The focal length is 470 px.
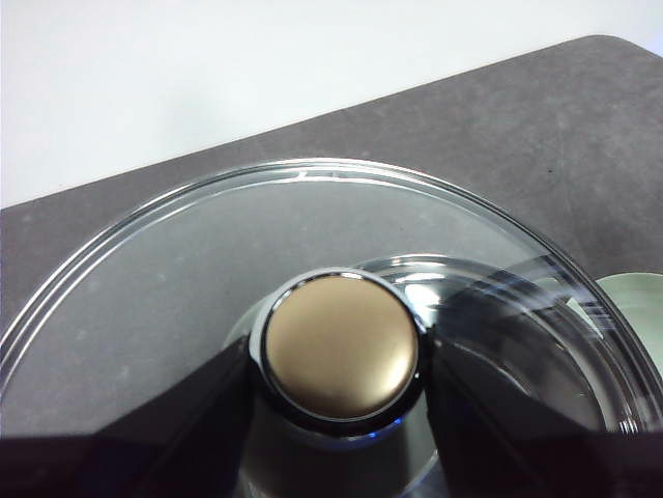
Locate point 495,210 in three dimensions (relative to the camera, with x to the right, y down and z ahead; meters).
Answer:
(0.062, -0.016, 0.187)

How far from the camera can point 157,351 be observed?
0.207 m

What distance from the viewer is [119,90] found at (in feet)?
2.103

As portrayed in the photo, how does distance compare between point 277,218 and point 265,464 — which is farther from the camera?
point 277,218

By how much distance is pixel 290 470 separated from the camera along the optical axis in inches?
4.41

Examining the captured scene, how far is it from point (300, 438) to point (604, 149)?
727 mm

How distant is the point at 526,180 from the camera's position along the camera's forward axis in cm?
65.3

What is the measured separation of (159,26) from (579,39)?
800 mm

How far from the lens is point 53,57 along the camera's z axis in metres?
0.584

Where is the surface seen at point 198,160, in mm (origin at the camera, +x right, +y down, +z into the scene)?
(-219, -139, 733)

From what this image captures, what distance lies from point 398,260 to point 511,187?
0.510 meters

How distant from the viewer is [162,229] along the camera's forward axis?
0.179m

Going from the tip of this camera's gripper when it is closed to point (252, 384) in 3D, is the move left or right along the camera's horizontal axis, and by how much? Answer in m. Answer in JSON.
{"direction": "left", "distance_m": 0.021}

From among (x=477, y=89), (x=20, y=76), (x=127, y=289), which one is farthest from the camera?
(x=477, y=89)

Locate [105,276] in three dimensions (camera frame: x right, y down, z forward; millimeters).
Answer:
(-86, 10, 174)

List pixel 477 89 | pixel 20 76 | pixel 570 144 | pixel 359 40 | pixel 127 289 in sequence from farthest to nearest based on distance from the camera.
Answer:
pixel 477 89, pixel 359 40, pixel 570 144, pixel 20 76, pixel 127 289

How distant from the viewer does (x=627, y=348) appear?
0.518 feet

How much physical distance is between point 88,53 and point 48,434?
488mm

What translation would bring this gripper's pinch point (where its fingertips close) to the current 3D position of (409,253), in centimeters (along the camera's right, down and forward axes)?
(2.9, -2.5, 5.7)

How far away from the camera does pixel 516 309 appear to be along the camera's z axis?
0.563ft

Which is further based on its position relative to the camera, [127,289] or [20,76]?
[20,76]

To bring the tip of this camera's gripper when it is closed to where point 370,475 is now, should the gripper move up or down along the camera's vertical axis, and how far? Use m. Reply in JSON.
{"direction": "down", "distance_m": 0.028}

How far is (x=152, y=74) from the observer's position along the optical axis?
2.121 ft

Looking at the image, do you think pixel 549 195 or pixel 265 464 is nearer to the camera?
pixel 265 464

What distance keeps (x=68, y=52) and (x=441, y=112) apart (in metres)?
0.549

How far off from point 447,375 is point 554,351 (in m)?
0.083

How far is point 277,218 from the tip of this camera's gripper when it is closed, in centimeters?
7.6
